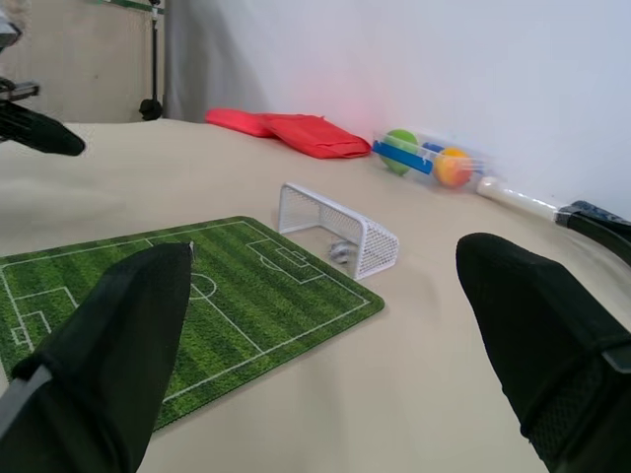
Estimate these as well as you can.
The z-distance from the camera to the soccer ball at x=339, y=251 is 37.3 cm.
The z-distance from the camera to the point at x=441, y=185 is 66.1 cm.
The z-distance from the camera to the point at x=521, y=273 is 7.4 cm.
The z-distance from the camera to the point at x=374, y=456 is 17.7 cm.
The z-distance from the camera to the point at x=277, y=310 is 26.8 cm.
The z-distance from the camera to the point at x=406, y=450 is 18.2 cm.
